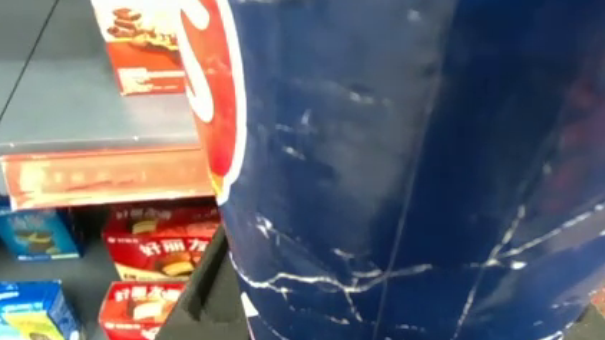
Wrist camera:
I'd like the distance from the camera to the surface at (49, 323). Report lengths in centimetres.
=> approximately 57.0 centimetres
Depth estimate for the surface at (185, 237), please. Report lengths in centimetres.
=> approximately 62.8 centimetres
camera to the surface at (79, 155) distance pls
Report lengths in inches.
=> approximately 13.9 inches
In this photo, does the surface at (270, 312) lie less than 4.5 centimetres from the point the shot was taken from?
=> nope
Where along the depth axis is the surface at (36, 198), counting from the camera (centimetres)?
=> approximately 35.5 centimetres
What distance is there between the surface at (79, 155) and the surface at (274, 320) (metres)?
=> approximately 0.328 metres
